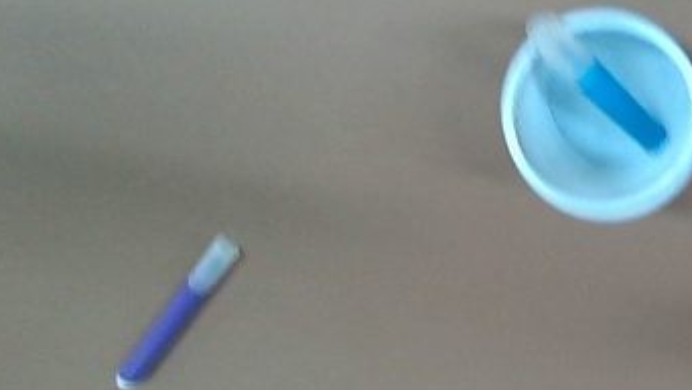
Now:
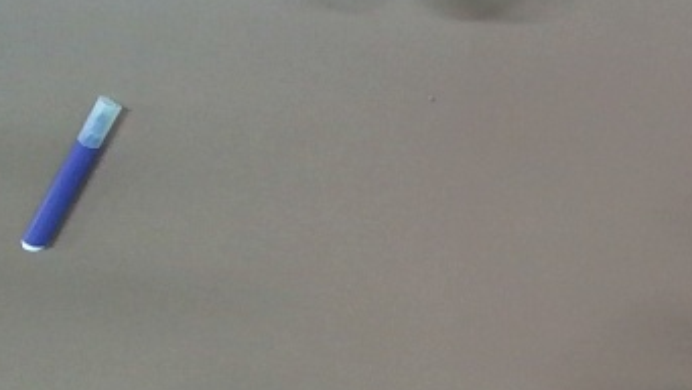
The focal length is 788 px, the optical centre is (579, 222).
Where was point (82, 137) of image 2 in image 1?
[192, 279]
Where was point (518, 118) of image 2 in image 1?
[685, 329]
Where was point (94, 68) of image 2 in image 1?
[215, 205]
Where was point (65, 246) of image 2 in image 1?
[159, 384]
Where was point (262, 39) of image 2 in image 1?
[404, 201]
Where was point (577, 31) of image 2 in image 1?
out of view
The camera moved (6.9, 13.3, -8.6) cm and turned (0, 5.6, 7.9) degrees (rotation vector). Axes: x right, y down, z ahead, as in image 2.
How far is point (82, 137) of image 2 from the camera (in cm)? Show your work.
Match in image 1: (192, 279)
Lens distortion: small
Corrected for the turn = (192, 279) rotated by (0, -5.6, -7.9) degrees = (104, 343)
Parallax in y = 343 - 137 = 206 px
Pixels from centre = 343 - 222 = 121 px
Depth = (focal length * move down - pixels from centre * move ahead) / parallax = (788 * 13.3 - 121 * (-8.6)) / 206 = (10480.4 - (-1040.6)) / 206 = 11521 / 206 = 55.9 cm
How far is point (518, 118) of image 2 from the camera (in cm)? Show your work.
Match in image 1: (685, 329)
Lens distortion: small
Corrected for the turn = (685, 329) rotated by (0, -5.6, -7.9) degrees = (621, 318)
Parallax in y = 318 - 118 = 200 px
Pixels from centre = 318 - 222 = 96 px
Depth = (focal length * move down - pixels from centre * move ahead) / parallax = (788 * 13.3 - 96 * (-8.6)) / 200 = (10480.4 - (-825.6)) / 200 = 11306 / 200 = 56.5 cm
